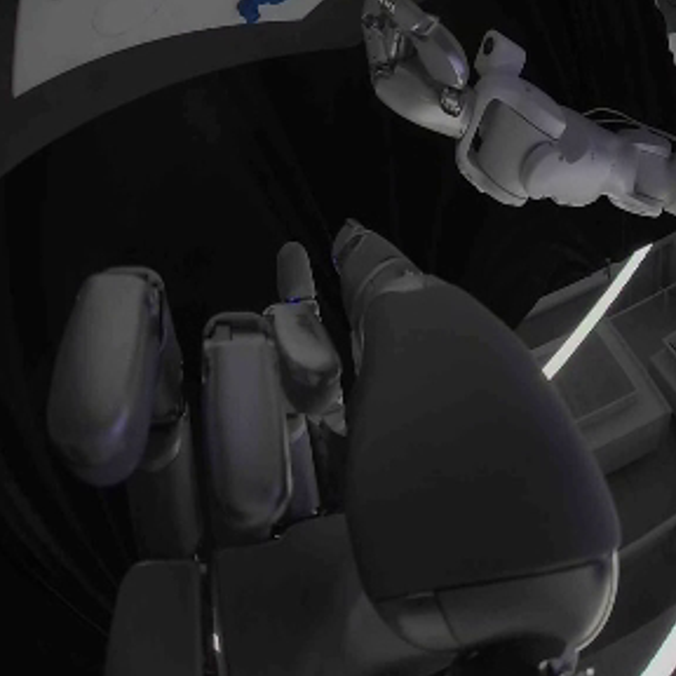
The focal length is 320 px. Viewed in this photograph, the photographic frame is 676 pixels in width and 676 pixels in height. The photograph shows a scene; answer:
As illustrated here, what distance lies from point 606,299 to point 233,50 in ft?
7.16

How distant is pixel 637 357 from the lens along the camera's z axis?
180.8cm

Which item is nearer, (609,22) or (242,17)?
(242,17)

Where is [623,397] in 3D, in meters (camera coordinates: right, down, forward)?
(2.082, 0.383, 1.716)

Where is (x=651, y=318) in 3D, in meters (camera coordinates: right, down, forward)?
(2.790, -0.115, 1.947)

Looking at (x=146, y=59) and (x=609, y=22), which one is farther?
(x=609, y=22)

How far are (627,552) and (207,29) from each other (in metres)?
2.67

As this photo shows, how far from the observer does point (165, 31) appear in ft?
0.73

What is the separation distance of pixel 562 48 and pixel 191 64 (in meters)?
1.22

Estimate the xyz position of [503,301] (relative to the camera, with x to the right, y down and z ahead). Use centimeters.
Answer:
(71.7, -12.4, 125.2)

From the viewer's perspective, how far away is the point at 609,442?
1672 mm

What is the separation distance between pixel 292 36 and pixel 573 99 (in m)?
1.14

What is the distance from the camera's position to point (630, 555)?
1.31m

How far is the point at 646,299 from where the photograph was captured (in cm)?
206.5

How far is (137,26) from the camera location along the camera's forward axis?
189mm

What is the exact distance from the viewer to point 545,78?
81.7 centimetres

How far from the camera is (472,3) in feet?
2.13

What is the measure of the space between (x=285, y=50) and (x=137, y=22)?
1.197 ft

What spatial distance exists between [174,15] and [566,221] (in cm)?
136.5

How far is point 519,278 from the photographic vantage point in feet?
3.89
